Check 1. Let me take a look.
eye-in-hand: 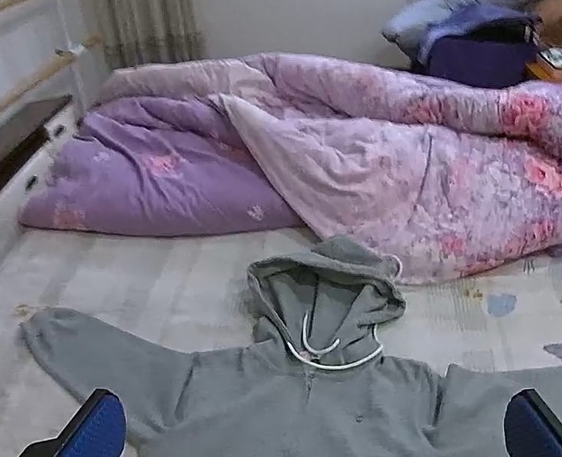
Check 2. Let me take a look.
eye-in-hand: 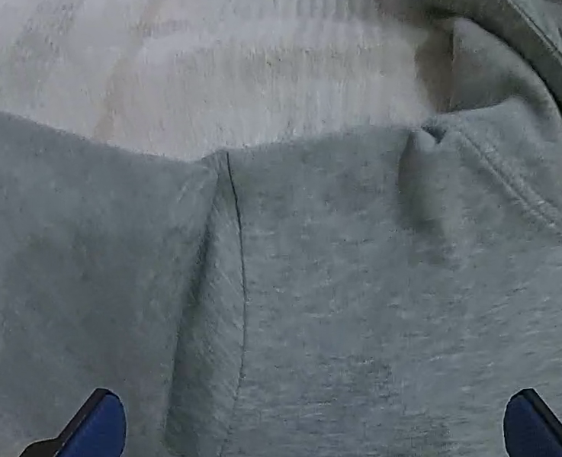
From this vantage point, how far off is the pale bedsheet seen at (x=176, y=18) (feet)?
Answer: Approximately 1.0ft.
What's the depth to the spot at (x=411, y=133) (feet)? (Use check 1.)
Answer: Approximately 3.3ft.
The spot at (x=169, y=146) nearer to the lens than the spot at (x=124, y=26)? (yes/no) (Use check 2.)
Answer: Yes.
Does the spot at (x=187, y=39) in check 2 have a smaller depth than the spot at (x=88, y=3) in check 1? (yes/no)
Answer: Yes.
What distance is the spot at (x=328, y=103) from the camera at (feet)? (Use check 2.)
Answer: Approximately 0.9ft.
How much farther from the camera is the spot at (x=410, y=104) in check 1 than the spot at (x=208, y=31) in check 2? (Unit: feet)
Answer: 2.9ft.
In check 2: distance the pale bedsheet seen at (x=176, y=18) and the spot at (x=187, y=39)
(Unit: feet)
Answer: Approximately 0.1ft.
